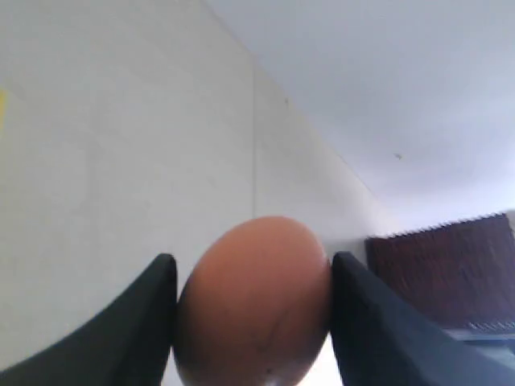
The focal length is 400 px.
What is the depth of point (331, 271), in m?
0.110
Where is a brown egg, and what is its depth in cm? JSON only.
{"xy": [253, 311], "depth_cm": 9.2}
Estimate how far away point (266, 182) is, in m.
0.536
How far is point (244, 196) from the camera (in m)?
0.475
